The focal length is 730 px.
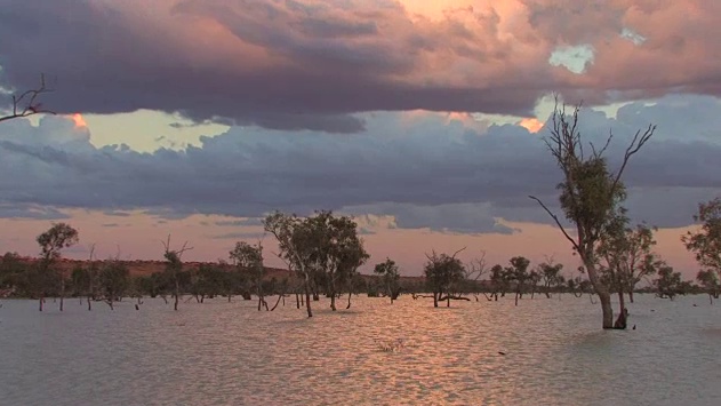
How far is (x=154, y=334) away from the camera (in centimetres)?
6161

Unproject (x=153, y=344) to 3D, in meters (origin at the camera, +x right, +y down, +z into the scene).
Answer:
(-14.39, 9.86, 51.08)

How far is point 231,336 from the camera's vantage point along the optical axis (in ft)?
186

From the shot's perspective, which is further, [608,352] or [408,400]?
[608,352]

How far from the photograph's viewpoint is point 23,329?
68854 mm

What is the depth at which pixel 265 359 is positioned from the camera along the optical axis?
131 ft

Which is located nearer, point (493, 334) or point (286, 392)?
point (286, 392)

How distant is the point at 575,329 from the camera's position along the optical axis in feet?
206

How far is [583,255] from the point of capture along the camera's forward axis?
56912 millimetres

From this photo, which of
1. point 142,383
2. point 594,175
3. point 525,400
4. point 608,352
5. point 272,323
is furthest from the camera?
point 272,323

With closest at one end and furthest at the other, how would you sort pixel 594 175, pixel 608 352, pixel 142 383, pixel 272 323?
1. pixel 142 383
2. pixel 608 352
3. pixel 594 175
4. pixel 272 323

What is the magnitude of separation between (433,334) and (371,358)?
18.6 meters

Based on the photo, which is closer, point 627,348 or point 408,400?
point 408,400

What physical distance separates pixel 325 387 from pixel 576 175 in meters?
35.7

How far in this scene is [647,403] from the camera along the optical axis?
25049 millimetres

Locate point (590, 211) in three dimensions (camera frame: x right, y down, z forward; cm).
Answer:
(1764, 61, 5648)

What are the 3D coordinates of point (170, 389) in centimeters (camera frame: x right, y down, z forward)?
(-767, 753, 2969)

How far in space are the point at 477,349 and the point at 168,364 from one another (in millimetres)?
18274

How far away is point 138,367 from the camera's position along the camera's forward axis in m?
37.5

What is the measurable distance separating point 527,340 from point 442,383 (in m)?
23.3

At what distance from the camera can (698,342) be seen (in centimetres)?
4983

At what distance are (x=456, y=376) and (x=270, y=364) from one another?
413 inches

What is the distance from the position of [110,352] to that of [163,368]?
33.8ft
